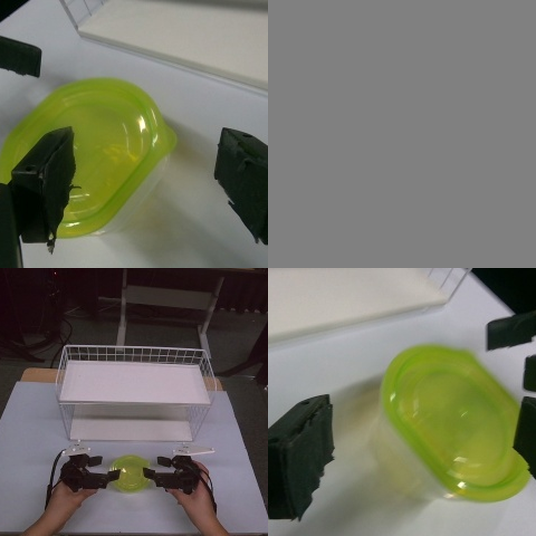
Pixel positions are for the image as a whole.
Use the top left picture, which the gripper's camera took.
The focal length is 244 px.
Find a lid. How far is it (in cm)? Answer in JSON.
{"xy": [88, 147], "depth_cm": 15.0}
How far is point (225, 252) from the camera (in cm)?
14.2
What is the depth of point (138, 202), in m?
0.176
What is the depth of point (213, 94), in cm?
20.8
